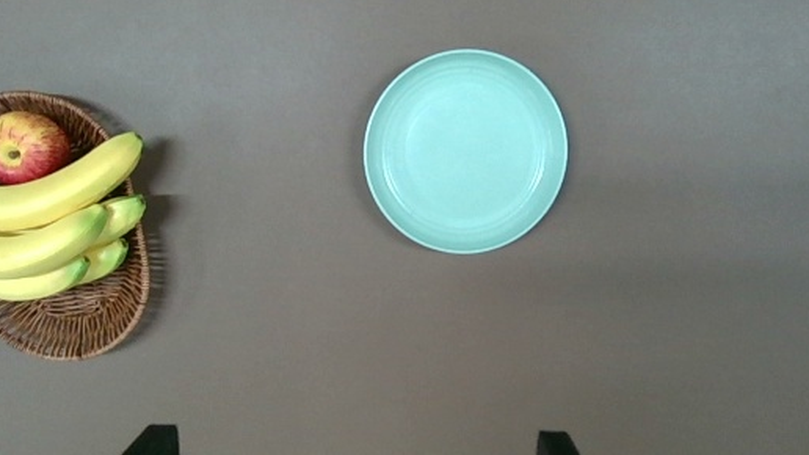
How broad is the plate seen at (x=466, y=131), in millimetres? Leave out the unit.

199

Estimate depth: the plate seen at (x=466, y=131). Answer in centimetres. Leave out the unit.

60.9

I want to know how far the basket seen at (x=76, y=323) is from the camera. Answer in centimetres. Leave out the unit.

65.6

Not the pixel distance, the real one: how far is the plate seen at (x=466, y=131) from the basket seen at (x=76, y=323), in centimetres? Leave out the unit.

46.6

